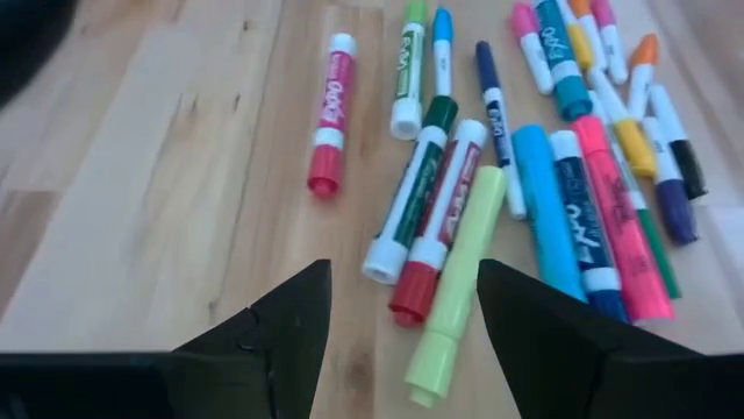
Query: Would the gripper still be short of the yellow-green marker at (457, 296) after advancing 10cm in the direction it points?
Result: no
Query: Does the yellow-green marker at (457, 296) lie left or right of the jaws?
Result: right
